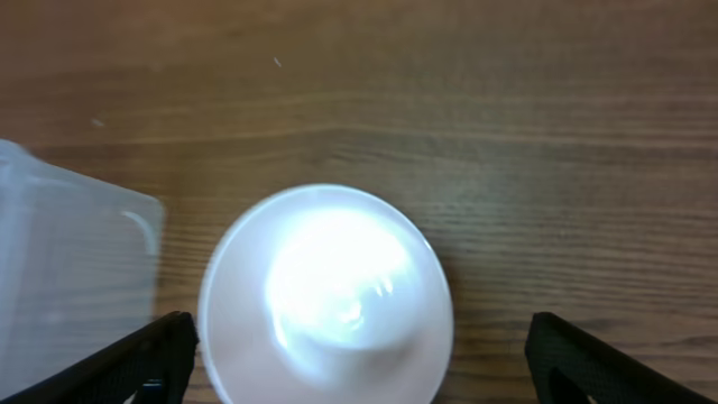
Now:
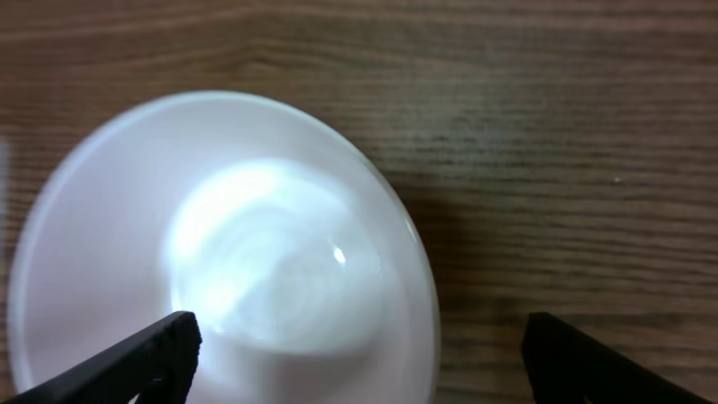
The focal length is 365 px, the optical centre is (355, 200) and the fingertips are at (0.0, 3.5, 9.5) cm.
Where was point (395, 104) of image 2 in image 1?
[422, 186]
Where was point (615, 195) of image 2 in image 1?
[561, 243]
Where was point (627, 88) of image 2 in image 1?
[564, 177]
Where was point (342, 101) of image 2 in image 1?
[388, 183]
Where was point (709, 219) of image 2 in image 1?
[620, 258]
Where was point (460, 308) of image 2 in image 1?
[466, 317]
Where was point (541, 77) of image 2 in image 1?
[512, 170]
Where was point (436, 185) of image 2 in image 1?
[449, 237]
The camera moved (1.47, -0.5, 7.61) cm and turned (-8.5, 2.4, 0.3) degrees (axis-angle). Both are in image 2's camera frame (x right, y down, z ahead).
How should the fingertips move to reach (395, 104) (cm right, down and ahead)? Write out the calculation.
In image 1: (422, 186)
Lens distortion: small
Corrected for the turn = (422, 186) rotated by (8.5, -2.4, -0.3) degrees = (407, 131)
Shift in y = 131 − 104 = 27 px
Pixels from centre = 131 − 200 = -69 px
Depth = (focal length × move down − pixels from centre × move ahead) / shift = (365 × (-0.5) − (-69) × 7.61) / 27 = (-182.5 − (-525.09)) / 27 = 342.59 / 27 = 12.7 cm
Right of the camera = (x − centre x) × depth / focal length = (395 − 355) × 12.7 / 365 = 1.4 cm
Down from the camera = (y − centre y) × depth / focal length = (104 − 200) × 12.7 / 365 = -3.3 cm
Offset = (right, down, depth) − fingertips = (1.4, -3.3, 12.7) − (0.0, 3.5, 9.5) = (1.4, -6.8, 3.2) cm
Between the fingers? no
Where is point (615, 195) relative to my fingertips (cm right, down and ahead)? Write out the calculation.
In image 1: (561, 243)
Lens distortion: small
Corrected for the turn = (561, 243) rotated by (8.5, -2.4, -0.3) degrees = (540, 187)
Shift in x = 540 − 615 = -75 px
Pixels from centre = 540 − 355 = 185 px
Depth = (focal length × move right − pixels from centre × move ahead) / shift = (365 × 1.47 − 185 × 7.61) / (-75) = (536.55 − 1407.85) / (-75) = -871.3 / (-75) = 11.6 cm
Right of the camera = (x − centre x) × depth / focal length = (615 − 355) × 11.6 / 365 = 8.3 cm
Down from the camera = (y − centre y) × depth / focal length = (195 − 200) × 11.6 / 365 = -0.2 cm
Offset = (right, down, depth) − fingertips = (8.3, -0.2, 11.6) − (0.0, 3.5, 9.5) = (8.3, -3.7, 2.1) cm
Between the fingers? no
